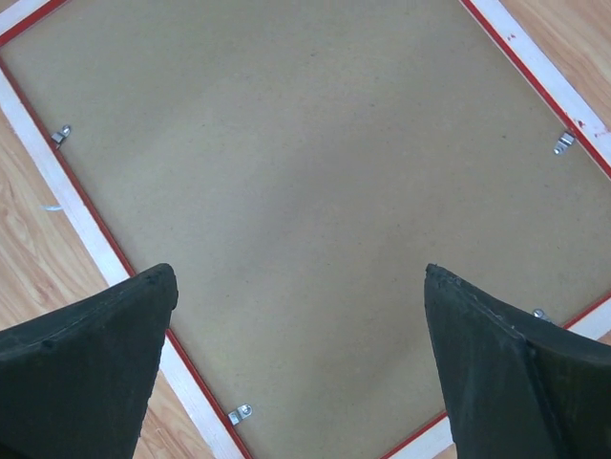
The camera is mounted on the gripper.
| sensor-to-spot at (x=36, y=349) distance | 3.1 inches |
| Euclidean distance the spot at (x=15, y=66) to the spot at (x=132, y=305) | 12.6 inches |
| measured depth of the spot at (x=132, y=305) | 4.6 inches |
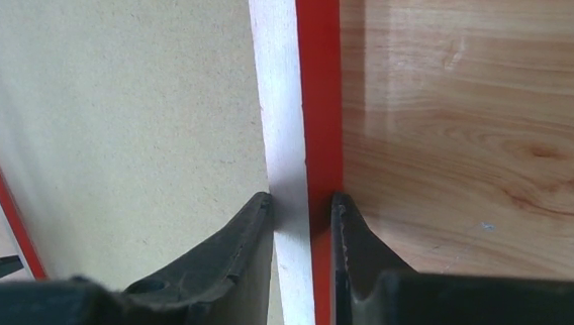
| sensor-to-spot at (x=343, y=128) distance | 5.4 inches |
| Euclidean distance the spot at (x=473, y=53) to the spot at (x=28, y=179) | 13.2 inches |
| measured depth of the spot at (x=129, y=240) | 10.7 inches |
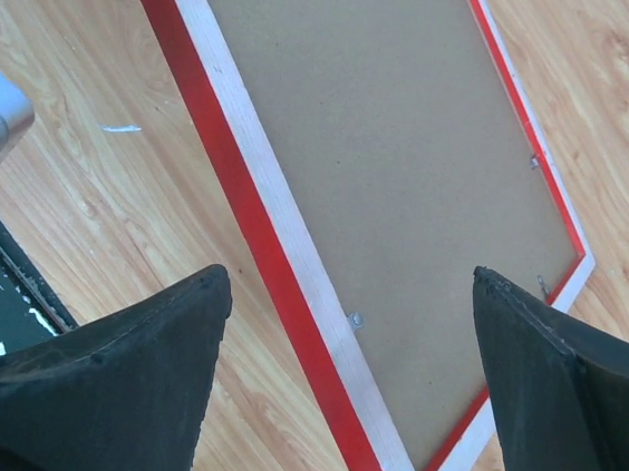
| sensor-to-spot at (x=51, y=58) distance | 15.7 inches |
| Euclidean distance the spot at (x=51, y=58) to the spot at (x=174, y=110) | 4.0 inches |
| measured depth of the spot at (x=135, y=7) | 16.0 inches |
